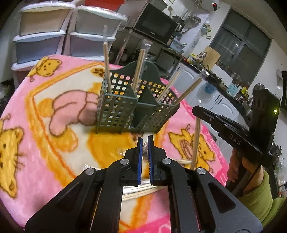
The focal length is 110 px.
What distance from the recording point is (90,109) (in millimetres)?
270

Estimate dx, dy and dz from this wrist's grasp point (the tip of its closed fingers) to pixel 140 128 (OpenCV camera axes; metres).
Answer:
(-0.007, 0.002, 0.149)

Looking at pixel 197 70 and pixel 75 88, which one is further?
pixel 197 70

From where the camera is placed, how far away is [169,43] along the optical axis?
102.9cm

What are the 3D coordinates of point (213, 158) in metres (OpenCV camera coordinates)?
(0.277, 0.173, 0.346)

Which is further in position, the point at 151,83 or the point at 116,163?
the point at 151,83

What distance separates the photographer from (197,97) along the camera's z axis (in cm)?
156.7

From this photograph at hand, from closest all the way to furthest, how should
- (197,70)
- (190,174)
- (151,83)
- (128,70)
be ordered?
(190,174)
(128,70)
(151,83)
(197,70)

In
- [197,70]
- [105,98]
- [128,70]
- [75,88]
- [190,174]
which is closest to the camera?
[190,174]

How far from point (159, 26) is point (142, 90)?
2.650 feet

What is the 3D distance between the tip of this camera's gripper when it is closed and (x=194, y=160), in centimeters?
12.5

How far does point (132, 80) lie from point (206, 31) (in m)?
2.307

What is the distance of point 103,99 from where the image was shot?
17.7 centimetres

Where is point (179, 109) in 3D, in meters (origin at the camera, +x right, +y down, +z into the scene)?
(0.173, -0.024, 0.503)

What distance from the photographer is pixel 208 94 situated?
1443 millimetres

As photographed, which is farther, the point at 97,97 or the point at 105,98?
the point at 97,97

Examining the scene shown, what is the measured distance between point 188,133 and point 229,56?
7.531ft

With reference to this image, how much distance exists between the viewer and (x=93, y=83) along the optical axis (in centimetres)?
35.5

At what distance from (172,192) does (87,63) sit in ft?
1.890

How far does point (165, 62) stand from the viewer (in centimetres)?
169.3

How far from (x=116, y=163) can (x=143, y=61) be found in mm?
208

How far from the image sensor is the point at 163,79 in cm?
72.1

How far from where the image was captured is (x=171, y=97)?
0.909 feet

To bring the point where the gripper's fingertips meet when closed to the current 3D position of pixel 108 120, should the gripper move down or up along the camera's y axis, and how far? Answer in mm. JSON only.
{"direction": "up", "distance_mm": 21}

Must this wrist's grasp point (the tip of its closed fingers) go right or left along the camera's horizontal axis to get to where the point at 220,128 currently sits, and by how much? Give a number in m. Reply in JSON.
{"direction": "right", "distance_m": 0.111}

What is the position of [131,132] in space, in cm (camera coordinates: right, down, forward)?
(-3.0, 4.6, 27.7)

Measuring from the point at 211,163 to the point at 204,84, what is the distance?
1437 mm
